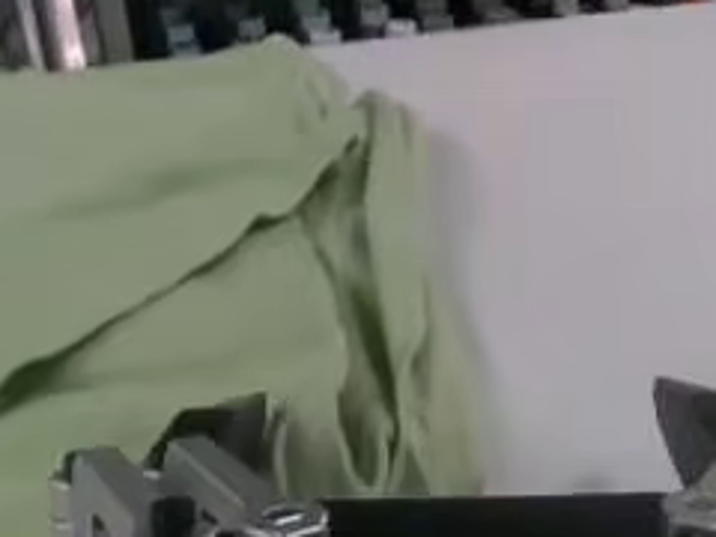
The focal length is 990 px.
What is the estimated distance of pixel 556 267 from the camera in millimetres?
307

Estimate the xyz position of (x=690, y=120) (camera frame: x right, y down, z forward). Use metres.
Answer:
(0.133, -0.059, 0.382)

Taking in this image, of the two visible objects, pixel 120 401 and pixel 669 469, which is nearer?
pixel 669 469

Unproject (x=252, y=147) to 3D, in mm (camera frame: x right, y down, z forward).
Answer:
(-40, -47, 385)

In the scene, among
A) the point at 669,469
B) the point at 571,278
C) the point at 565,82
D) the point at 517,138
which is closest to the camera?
the point at 669,469

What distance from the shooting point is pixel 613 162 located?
14.11 inches

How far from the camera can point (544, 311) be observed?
11.43 inches

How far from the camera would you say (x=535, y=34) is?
466 millimetres

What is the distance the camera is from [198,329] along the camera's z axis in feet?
0.97

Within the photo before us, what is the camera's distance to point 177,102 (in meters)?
0.42

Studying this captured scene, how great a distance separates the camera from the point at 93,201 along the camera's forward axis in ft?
1.18

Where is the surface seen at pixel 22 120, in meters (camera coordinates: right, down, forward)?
(-0.138, -0.062, 0.419)

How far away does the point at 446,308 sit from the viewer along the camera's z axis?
29.3cm

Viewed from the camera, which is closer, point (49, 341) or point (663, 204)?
point (49, 341)

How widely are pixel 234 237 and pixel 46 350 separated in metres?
0.07

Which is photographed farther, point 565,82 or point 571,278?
point 565,82

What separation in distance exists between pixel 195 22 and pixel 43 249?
88.6cm

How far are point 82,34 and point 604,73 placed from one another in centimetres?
61.0

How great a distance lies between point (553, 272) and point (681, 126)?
0.12 m

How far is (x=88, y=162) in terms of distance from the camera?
1.255 feet

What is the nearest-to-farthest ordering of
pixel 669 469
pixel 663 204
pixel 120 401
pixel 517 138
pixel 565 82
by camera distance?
pixel 669 469 < pixel 120 401 < pixel 663 204 < pixel 517 138 < pixel 565 82

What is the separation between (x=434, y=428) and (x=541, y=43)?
0.26 meters

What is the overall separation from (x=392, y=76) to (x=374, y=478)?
22.4 centimetres
